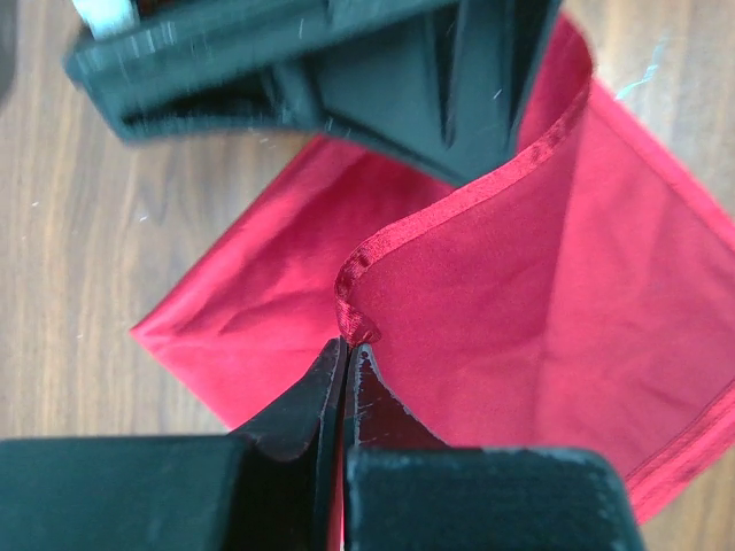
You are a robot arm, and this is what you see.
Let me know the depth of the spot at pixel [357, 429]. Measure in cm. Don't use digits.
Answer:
Eight centimetres.
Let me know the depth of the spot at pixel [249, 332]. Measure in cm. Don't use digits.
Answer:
Twenty-two centimetres.
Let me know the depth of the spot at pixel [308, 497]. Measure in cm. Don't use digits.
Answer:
Five centimetres.
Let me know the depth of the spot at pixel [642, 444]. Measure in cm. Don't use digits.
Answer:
Twenty-one centimetres.
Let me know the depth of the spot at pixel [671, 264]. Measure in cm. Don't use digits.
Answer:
Twenty centimetres.
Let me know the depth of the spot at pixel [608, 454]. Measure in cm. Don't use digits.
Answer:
Twenty-one centimetres.
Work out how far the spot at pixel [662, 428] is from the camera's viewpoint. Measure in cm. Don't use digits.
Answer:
Twenty-one centimetres.
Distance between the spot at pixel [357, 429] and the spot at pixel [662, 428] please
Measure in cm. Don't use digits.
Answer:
Twenty centimetres.
